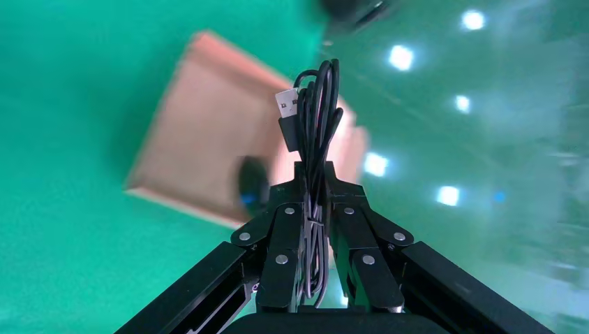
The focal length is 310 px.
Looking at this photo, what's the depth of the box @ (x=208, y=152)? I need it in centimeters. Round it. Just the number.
45
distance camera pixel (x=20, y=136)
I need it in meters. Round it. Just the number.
0.34
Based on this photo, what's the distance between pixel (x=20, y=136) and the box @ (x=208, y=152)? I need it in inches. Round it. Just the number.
8
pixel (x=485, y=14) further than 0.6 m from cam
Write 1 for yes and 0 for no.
1
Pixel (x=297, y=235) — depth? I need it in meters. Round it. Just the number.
0.10
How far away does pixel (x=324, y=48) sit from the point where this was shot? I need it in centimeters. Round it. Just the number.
57
